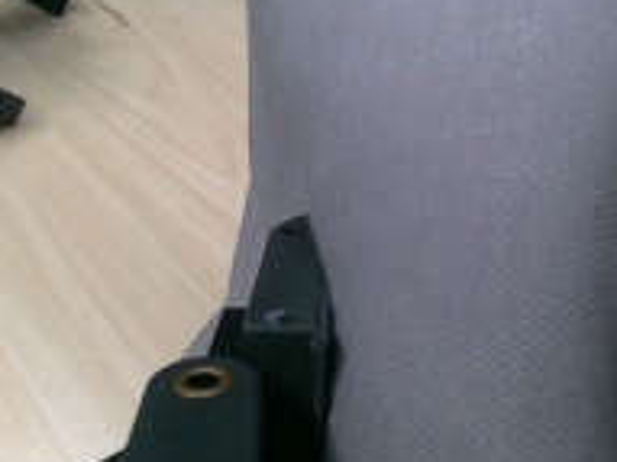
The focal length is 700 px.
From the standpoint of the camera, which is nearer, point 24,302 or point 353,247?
point 353,247

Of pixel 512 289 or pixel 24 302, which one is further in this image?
pixel 24 302

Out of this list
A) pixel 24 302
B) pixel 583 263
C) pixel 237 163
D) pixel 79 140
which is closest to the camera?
pixel 583 263

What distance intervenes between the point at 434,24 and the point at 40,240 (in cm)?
30.6

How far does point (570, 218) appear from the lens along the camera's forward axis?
2.72 inches

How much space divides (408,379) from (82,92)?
0.374 meters

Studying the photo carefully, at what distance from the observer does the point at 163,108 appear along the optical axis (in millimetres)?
385

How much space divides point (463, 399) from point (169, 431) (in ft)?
0.092

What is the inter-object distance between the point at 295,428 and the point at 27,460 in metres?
0.243

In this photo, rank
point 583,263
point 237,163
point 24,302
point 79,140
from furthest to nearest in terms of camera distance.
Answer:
1. point 79,140
2. point 237,163
3. point 24,302
4. point 583,263

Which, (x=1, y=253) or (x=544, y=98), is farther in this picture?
(x=1, y=253)

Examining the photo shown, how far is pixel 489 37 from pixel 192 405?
48mm

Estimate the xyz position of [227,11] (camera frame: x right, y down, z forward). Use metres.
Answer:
(-0.048, -0.133, 0.425)

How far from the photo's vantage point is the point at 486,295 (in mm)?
70

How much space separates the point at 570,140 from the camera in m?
0.070

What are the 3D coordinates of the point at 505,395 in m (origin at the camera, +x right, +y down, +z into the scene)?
(0.019, 0.016, 0.068)

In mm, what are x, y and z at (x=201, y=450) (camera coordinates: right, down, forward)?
(-9, 19, 60)

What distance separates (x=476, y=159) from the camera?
7.2cm

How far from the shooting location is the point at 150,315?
31.0 cm

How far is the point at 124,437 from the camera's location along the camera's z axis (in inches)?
11.01

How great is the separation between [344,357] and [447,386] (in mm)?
12

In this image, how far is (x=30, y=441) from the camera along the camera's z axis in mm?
285

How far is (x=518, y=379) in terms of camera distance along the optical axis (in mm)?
68
